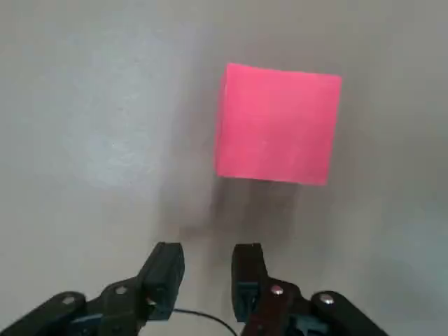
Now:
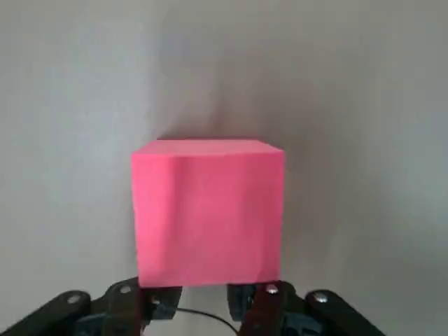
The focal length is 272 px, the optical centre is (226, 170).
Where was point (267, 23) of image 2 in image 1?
out of view
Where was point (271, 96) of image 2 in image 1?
out of view
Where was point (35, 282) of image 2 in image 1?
[118, 17]
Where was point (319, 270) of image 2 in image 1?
[373, 73]
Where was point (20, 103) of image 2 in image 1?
out of view
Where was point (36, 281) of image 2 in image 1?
[119, 17]
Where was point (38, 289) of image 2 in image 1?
[119, 26]
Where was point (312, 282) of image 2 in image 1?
[366, 84]
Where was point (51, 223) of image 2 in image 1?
out of view
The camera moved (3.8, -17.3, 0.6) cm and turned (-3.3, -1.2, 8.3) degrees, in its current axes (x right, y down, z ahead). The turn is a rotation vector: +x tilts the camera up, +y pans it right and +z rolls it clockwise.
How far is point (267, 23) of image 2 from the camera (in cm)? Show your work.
Match in image 1: out of view, so can't triangulate
Depth ≈ 15.5 cm
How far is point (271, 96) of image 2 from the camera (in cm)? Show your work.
Match in image 1: out of view, so can't triangulate
Depth ≈ 16.4 cm
